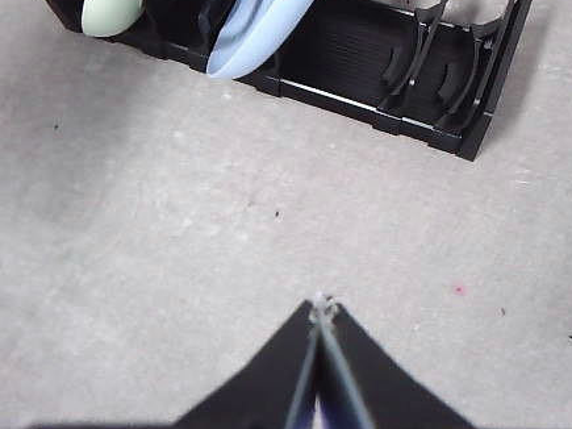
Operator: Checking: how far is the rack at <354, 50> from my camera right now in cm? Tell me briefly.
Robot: Roughly 53.0 cm from the viewpoint.
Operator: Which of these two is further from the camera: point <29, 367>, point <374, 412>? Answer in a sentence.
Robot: Point <29, 367> is more distant.
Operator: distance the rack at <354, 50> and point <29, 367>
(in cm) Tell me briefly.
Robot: approx 37.5 cm
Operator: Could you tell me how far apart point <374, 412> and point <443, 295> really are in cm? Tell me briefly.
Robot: Best guess: 39.8 cm.
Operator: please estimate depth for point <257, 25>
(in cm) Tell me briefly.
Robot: 38.3 cm or so.
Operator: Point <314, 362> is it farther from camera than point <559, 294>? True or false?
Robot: false
